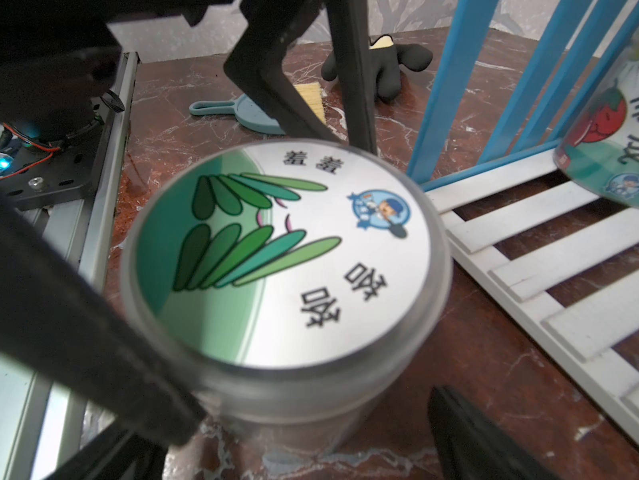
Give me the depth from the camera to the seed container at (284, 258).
It's roughly 2.5 inches from the lens.
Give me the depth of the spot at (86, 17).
It's roughly 2.6 inches from the lens.
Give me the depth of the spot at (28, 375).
It's roughly 4.7 inches from the lens.
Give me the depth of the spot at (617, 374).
It's roughly 4.8 inches from the lens.
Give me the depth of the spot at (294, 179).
It's roughly 3.2 inches from the lens.
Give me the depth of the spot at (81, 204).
It's roughly 7.9 inches from the lens.
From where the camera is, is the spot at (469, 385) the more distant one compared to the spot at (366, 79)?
Yep.
